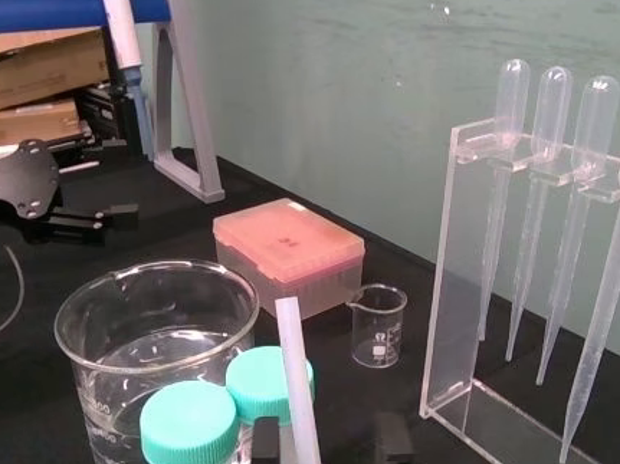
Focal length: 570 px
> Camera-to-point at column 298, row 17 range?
1040 mm.
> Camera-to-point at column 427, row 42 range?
816 mm.
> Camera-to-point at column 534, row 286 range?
710 mm.
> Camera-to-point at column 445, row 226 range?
304 mm.
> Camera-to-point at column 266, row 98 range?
1206 mm.
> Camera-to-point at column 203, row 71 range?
1408 mm.
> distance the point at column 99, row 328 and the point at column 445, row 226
188 mm.
